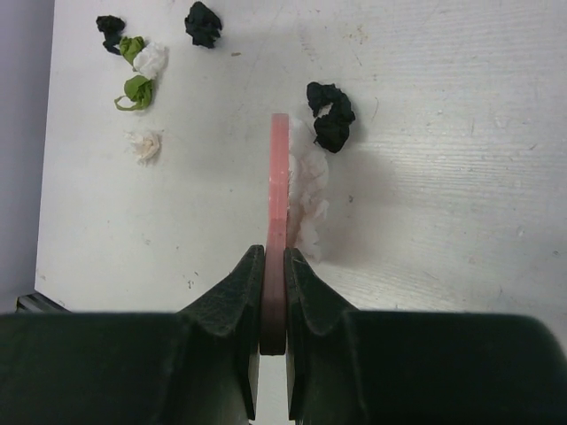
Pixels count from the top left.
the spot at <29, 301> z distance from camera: 58.9 cm
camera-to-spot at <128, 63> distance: 43.3 cm
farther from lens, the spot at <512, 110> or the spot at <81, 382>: the spot at <512, 110>
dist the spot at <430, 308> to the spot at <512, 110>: 13.7 cm
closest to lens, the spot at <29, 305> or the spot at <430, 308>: the spot at <430, 308>
